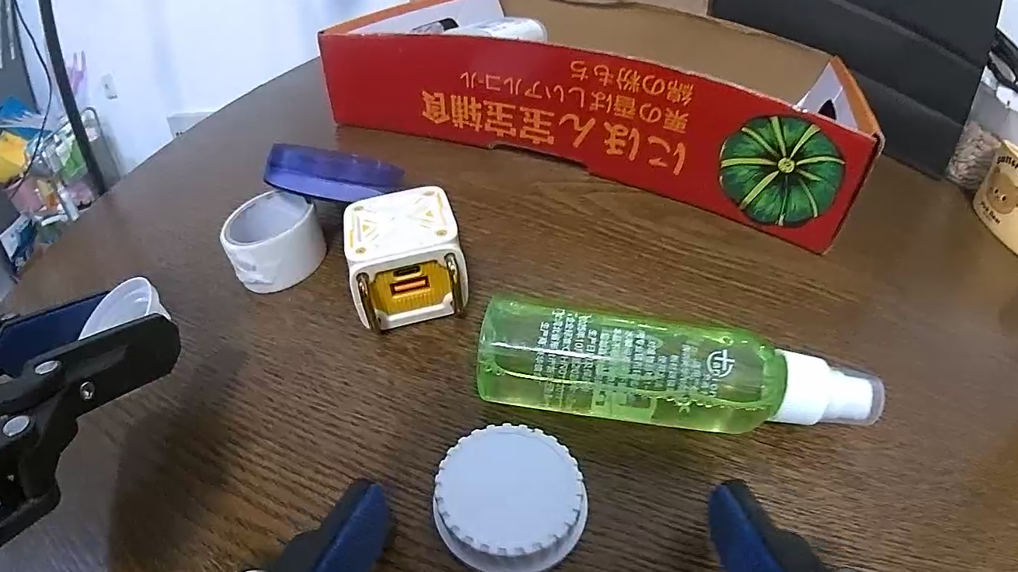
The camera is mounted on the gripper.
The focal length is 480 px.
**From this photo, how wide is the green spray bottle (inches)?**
My estimate is 1.1 inches.

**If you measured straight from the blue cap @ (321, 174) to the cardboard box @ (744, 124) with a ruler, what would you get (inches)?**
It comes to 7.1 inches.

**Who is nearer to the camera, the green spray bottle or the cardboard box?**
Should be the green spray bottle.

